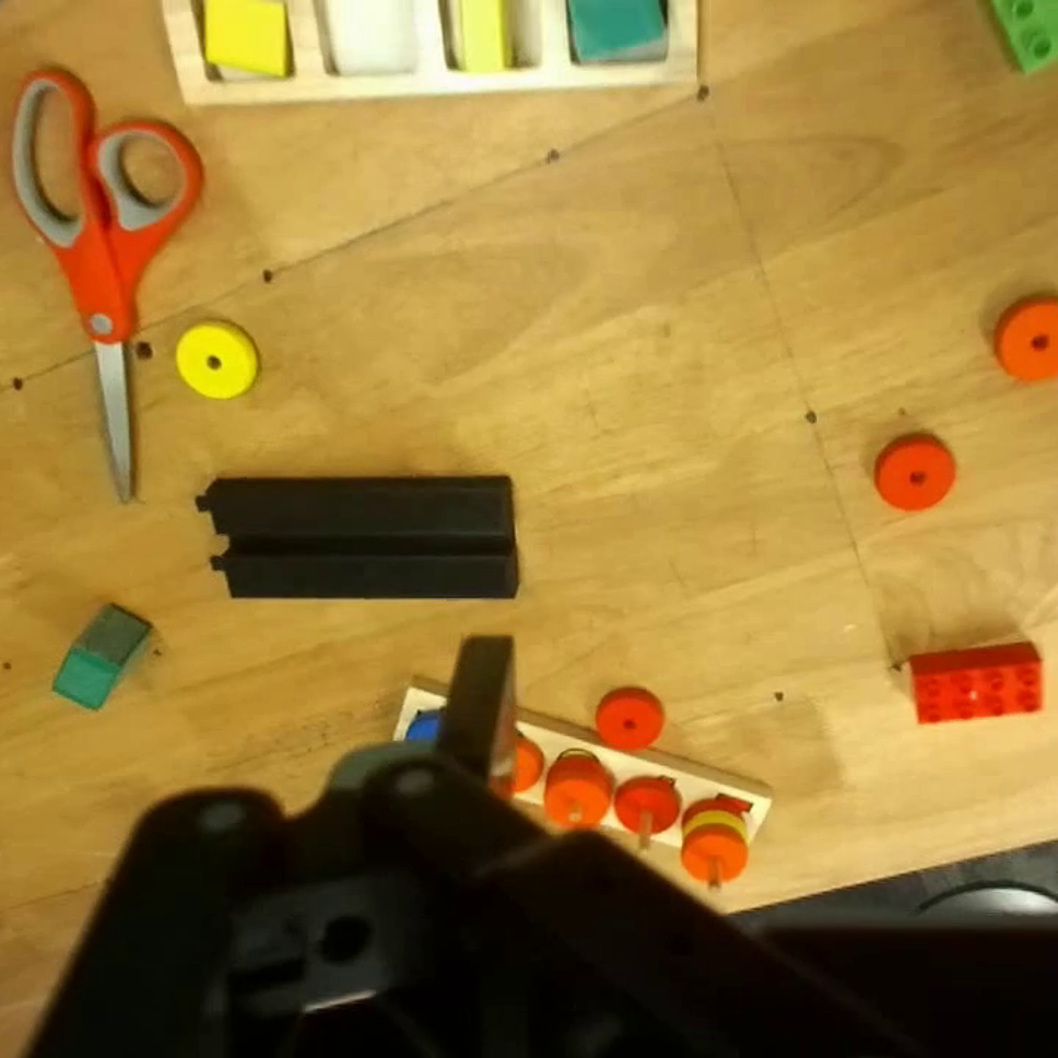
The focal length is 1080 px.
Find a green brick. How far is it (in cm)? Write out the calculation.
Pixel: (106, 648)
Endpoints: (71, 699), (129, 613)
Size in pixels = √((129 - 71)² + (699 - 613)²) = 104 px
Real size ≈ 5.3 cm
Distance from the camera = focal length · real size / size in pixels = 1080 · 5.3 / 104 = 55.0 cm
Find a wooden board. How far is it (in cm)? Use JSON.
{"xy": [648, 325], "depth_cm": 50.0}
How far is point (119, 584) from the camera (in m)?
0.589
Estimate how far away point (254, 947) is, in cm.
10.4
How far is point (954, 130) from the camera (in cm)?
45.0
